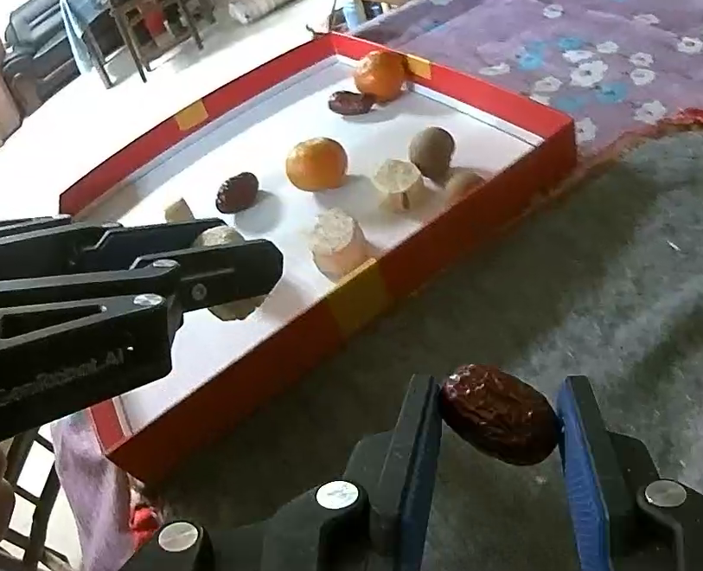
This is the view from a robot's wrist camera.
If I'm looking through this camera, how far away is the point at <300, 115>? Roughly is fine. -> 37 cm
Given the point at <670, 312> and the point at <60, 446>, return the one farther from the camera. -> the point at <60, 446>
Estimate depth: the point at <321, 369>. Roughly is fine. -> 22 cm
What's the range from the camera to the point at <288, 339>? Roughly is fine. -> 21 cm
